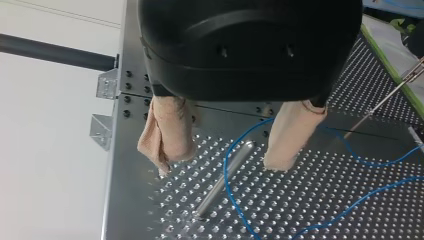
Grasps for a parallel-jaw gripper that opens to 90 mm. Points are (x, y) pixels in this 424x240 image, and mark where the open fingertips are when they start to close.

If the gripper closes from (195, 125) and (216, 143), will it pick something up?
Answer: No

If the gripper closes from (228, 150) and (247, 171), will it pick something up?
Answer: Yes

